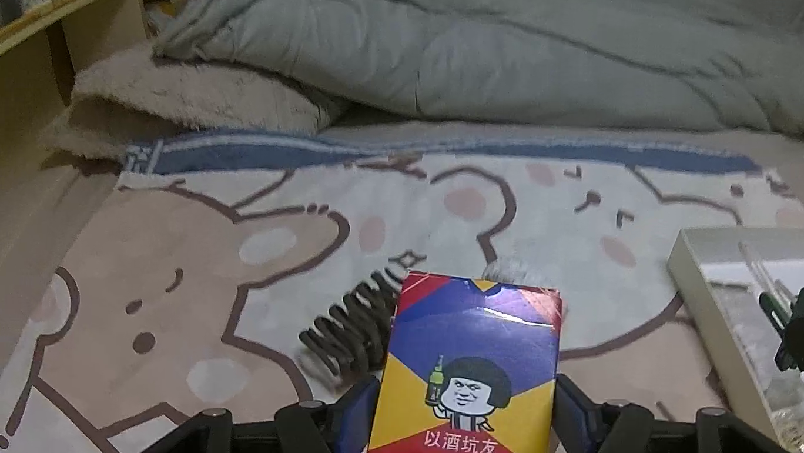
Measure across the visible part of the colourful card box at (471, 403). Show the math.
Actual span ≈ 5.4 cm
Edges: (380, 392), (551, 413)
Span in pixels = √((551 - 380)² + (413 - 392)²) = 172 px
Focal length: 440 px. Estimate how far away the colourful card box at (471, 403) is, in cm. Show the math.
Distance from the camera = focal length · actual span / span in pixels = 440 · 5.4 / 172 = 13.8 cm
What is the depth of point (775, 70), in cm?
66.3
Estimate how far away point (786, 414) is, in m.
0.285
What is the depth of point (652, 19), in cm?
67.5
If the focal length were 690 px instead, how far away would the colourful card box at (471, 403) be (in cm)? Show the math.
Distance from the camera = focal length · actual span / span in pixels = 690 · 5.4 / 172 = 21.7 cm
